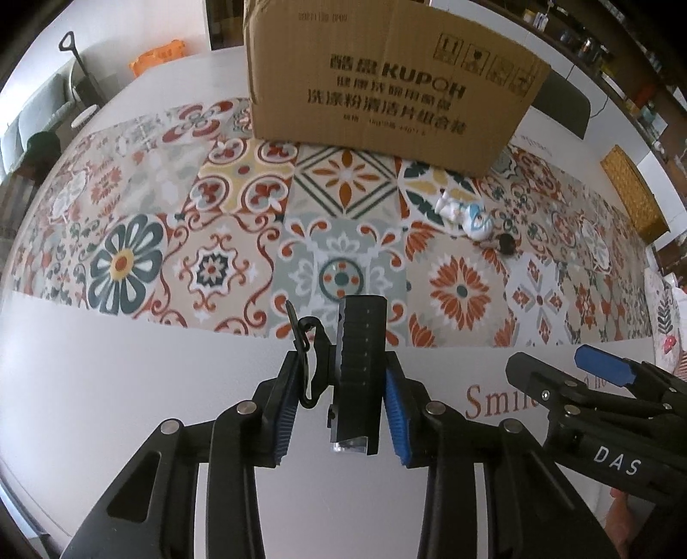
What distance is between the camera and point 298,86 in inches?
6.22

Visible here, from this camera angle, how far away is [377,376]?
103mm

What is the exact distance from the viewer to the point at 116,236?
0.169m

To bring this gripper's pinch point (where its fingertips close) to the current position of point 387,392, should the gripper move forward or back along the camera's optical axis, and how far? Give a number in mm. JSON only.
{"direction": "back", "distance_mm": 31}

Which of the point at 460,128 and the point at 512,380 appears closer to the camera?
the point at 512,380

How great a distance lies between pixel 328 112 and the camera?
18.1 cm

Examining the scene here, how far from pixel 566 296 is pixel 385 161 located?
9.00 inches

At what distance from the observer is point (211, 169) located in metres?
0.202

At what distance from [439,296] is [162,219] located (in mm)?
228

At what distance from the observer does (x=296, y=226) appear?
7.37 inches

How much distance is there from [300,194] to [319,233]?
0.133 feet

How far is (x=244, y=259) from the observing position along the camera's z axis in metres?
0.174

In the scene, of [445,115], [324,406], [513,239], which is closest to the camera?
[324,406]

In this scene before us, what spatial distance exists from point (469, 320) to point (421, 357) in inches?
1.93

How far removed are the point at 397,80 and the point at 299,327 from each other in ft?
0.605

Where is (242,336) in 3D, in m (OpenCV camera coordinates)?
(-0.061, 0.028, 0.155)

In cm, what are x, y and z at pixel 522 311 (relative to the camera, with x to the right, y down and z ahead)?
(15.3, 1.6, 18.3)

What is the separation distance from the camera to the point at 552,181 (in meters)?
0.270

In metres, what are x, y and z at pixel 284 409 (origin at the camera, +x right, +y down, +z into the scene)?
(-0.019, 0.039, 0.080)

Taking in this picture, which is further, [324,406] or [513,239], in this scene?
[513,239]

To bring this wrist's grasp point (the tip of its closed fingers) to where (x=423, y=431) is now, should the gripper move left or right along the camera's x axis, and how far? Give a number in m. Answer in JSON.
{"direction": "right", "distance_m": 0.026}

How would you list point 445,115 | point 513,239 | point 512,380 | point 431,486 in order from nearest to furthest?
point 431,486 → point 512,380 → point 445,115 → point 513,239

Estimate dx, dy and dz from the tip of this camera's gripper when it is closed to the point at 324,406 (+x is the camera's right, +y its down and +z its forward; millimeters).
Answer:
(-9, 32, 16)

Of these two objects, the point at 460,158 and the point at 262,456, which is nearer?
the point at 262,456

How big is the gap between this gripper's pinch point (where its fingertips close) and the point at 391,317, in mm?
55

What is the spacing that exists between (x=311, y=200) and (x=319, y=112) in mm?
79

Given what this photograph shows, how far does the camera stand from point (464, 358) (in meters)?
0.165
